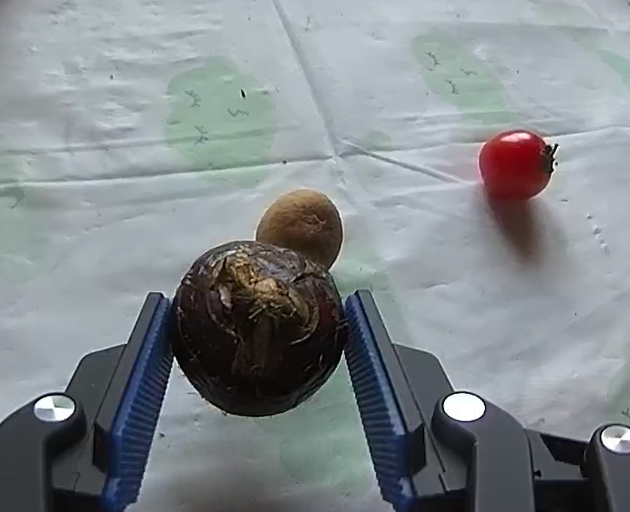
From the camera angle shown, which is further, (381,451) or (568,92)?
(568,92)

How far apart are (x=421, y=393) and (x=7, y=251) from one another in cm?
13.4

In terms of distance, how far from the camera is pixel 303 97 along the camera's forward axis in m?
0.218

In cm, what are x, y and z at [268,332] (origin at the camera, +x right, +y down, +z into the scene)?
(-0.9, 1.5, 10.4)

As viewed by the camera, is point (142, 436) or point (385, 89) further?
point (385, 89)

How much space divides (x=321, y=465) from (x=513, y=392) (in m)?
0.065

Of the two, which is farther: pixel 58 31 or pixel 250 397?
pixel 58 31

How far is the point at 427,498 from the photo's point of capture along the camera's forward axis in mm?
69

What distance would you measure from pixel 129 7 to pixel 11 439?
0.234m

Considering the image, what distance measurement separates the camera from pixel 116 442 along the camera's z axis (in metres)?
0.074

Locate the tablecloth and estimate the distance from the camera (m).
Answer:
(91, 83), 0.202 m

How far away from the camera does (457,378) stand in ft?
0.518

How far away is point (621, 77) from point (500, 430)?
29.8 centimetres

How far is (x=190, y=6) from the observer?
0.801 feet

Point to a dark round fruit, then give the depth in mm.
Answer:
(258, 339), 103 mm

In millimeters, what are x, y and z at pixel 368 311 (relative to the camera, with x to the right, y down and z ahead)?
(11, 12, 111)

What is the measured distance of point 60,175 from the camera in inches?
6.81

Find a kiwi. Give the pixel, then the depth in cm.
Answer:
(304, 224), 15.3 cm

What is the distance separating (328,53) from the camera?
23.9 cm

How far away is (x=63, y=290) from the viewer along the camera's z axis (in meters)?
0.149
